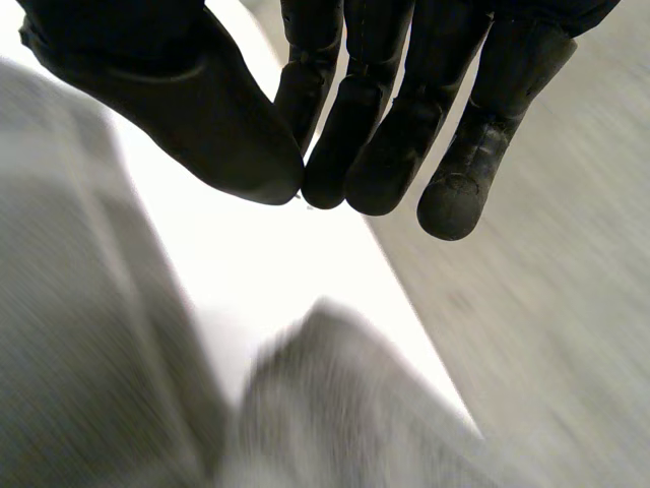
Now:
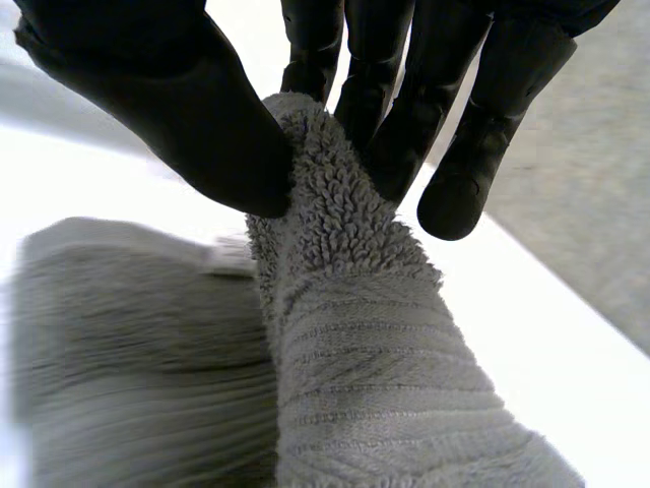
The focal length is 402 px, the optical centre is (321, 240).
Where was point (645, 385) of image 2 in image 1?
[357, 263]
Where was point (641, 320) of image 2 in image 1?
[385, 224]
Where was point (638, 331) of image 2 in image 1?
[381, 232]
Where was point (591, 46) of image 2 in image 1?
out of view
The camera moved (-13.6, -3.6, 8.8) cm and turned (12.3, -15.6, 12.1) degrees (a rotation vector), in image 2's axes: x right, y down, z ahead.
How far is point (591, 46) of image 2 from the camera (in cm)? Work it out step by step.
Same point in image 1: out of view, so can't triangulate
Estimated depth ≈ 59.6 cm
